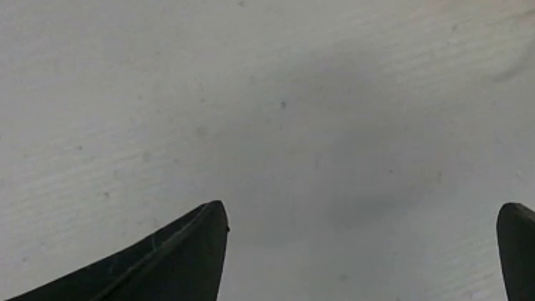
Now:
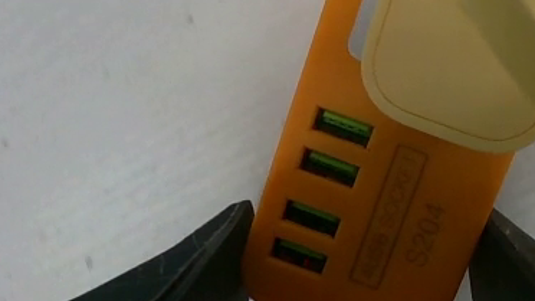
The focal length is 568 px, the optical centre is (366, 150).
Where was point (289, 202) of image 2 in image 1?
moved
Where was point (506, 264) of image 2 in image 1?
on the gripper
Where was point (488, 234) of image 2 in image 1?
on the gripper
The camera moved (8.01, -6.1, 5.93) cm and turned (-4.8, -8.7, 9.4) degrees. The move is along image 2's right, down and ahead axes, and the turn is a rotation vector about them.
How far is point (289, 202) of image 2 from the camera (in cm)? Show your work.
Match in image 1: it moved, so can't triangulate
Depth by eye ≈ 12.0 cm
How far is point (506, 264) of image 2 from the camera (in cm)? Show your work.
Match in image 1: it moves with the camera, so can't triangulate
Depth by eye ≈ 10.6 cm
